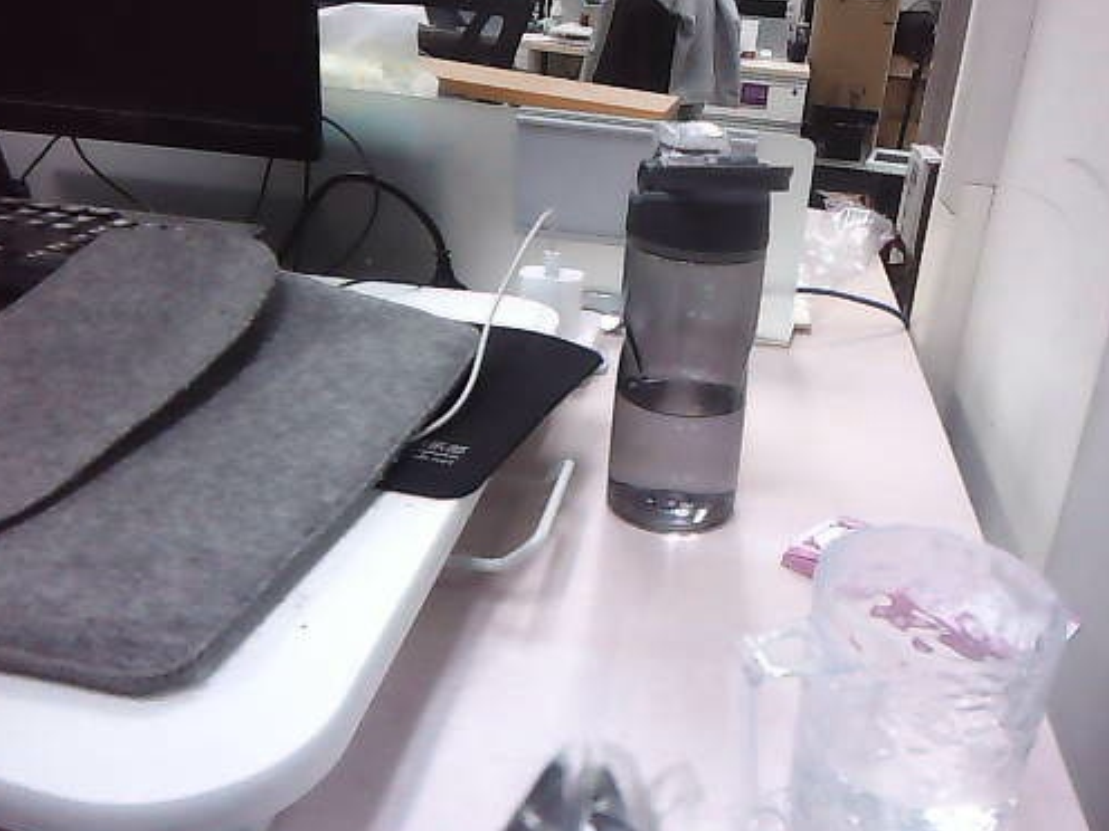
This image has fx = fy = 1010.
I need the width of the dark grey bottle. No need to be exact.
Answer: 0.06 m
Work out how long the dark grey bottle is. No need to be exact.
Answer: 0.19 m
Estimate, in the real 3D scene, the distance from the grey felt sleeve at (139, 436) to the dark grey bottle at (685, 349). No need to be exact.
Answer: 0.24 m
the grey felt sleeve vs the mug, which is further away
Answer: the grey felt sleeve
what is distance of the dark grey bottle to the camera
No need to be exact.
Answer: 0.50 m
